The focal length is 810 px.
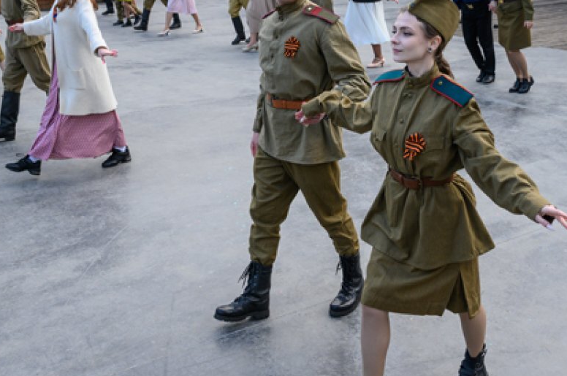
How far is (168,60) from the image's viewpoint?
12.8 m

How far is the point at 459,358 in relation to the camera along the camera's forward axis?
12.6 feet

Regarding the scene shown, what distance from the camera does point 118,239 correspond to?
5520 mm

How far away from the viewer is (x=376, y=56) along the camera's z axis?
11340mm

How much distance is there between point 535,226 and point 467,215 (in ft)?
8.19

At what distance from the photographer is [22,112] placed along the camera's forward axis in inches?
372

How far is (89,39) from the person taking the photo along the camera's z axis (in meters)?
6.45

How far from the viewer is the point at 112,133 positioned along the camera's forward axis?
708 centimetres

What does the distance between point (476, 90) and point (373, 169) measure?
130 inches

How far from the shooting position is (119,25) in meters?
17.6

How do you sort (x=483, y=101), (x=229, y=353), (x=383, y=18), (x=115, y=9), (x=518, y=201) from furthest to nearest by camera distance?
(x=115, y=9), (x=383, y=18), (x=483, y=101), (x=229, y=353), (x=518, y=201)

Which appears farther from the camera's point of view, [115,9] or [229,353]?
[115,9]

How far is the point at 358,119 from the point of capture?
337cm

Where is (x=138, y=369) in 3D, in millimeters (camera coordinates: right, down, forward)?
(-685, 855, 3866)

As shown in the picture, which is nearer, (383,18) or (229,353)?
(229,353)

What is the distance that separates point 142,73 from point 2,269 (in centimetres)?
700

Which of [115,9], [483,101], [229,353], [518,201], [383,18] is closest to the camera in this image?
[518,201]

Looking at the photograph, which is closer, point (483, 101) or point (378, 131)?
point (378, 131)

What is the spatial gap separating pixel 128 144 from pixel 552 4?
1326 centimetres

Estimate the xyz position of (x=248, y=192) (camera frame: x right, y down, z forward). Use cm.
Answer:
(-27, 3, 639)

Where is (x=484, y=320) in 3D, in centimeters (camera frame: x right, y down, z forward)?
(83, 55, 339)

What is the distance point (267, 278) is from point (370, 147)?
11.4 ft

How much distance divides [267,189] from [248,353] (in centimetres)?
83
